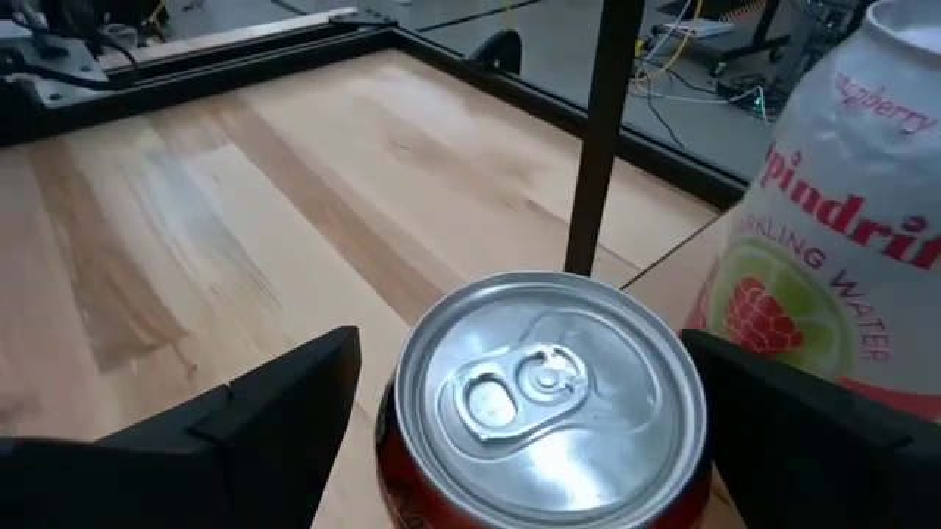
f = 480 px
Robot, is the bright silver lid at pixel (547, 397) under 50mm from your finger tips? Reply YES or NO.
YES
